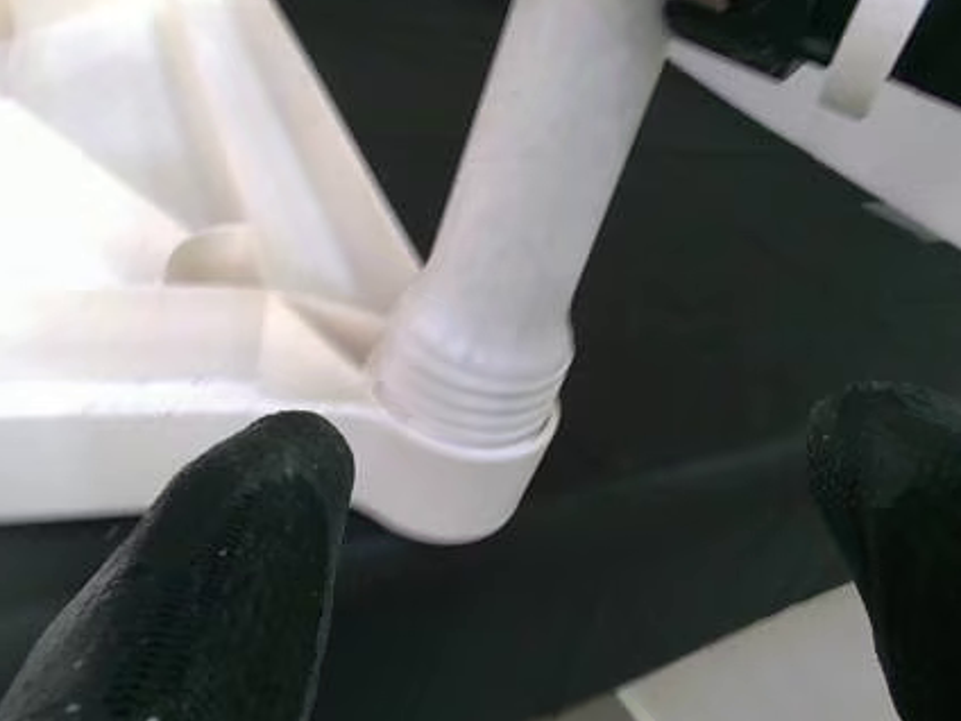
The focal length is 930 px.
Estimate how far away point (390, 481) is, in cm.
26.0
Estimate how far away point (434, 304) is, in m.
0.251
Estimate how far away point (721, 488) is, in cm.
35.5
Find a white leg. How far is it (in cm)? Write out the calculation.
Location: (474, 359)
Opposite edges: (463, 164), (600, 217)
Size in the image = sqrt((600 - 463)^2 + (217 - 164)^2) = 147 px
Actual size ≈ 3.8 cm
Depth = focal length * actual size / size in the image = 930 * 3.8 / 147 = 24.0 cm
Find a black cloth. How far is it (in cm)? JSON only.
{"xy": [706, 495], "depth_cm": 35.0}
